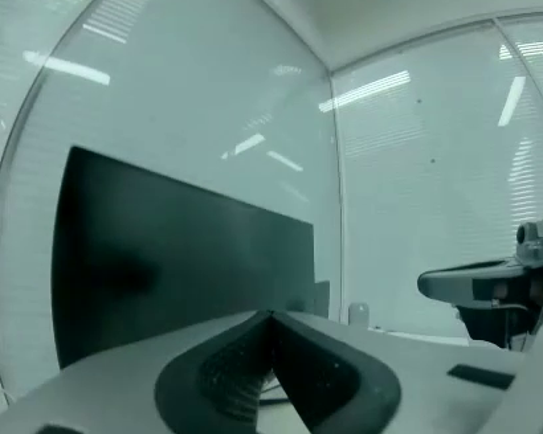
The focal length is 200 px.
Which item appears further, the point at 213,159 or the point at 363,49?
the point at 363,49

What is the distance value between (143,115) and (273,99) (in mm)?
521

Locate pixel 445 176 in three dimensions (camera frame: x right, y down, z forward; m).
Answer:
(0.814, -0.187, 0.752)

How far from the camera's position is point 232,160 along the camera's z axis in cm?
57.4

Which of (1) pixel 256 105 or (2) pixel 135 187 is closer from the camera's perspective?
(2) pixel 135 187

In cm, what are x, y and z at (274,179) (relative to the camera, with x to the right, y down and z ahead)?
(1.2, -13.5, 70.7)

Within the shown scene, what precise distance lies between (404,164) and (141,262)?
1.12 meters

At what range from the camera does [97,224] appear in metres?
0.16

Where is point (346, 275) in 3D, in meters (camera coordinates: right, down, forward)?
(0.411, 0.325, 1.040)

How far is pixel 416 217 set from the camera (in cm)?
83.3

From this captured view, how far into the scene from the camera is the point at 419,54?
2.691ft

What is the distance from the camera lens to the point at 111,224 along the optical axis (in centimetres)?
16.9

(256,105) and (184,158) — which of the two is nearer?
(184,158)

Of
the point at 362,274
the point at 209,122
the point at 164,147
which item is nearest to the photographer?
the point at 164,147

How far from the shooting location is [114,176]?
0.17m

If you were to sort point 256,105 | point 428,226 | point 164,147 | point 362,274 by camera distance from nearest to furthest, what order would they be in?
point 164,147 → point 256,105 → point 428,226 → point 362,274

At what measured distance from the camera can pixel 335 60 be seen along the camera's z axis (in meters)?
1.19

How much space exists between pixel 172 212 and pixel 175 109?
0.36m

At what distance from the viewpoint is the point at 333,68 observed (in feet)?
3.96

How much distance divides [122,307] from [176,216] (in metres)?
0.12

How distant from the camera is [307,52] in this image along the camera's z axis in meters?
1.04

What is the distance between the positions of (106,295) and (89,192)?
10.1 centimetres

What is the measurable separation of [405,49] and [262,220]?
142.1 cm
